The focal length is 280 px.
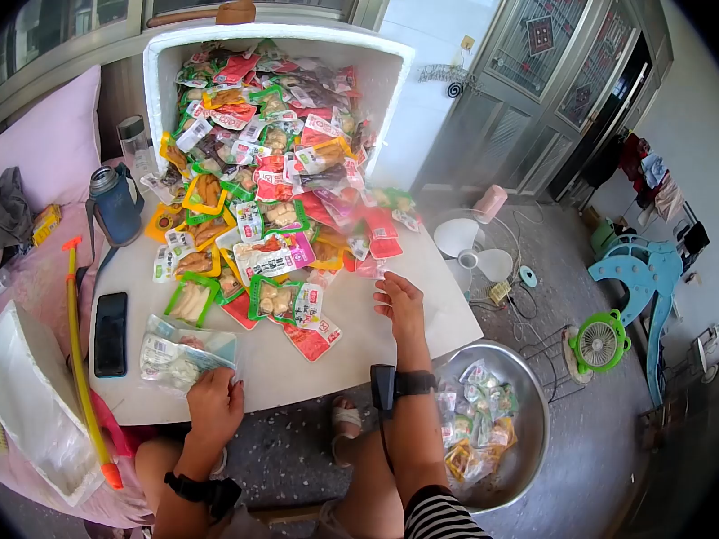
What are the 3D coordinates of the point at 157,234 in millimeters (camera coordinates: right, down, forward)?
(-400, -71, 437)

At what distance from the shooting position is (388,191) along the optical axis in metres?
0.673

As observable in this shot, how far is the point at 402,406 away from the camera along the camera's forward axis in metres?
0.373

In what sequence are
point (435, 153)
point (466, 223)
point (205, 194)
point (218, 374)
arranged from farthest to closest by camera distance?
point (435, 153), point (466, 223), point (205, 194), point (218, 374)

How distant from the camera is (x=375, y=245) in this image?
0.570 m

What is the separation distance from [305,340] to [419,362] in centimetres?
19.0

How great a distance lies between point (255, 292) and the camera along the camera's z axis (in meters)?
0.433

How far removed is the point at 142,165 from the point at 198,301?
1.453 ft

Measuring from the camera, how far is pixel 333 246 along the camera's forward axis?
538mm

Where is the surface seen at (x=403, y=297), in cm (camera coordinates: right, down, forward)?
(7.0, 4.5, 43.4)

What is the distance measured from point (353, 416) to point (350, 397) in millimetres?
73

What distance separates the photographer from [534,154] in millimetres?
1499

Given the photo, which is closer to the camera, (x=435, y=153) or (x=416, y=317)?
(x=416, y=317)

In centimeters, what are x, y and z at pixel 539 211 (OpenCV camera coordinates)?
(165.6, -53.2, 209.3)

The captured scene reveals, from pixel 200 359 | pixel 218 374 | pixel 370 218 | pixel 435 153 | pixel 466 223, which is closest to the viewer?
pixel 218 374

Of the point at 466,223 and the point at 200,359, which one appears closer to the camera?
the point at 200,359

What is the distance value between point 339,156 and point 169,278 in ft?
1.438

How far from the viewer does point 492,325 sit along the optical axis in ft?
3.971

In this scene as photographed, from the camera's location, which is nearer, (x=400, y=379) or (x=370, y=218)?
(x=400, y=379)

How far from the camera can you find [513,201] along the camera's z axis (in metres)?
1.886

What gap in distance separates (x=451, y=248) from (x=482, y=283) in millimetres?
417

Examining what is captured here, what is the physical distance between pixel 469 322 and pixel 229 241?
20.47 inches

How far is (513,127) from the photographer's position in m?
1.204
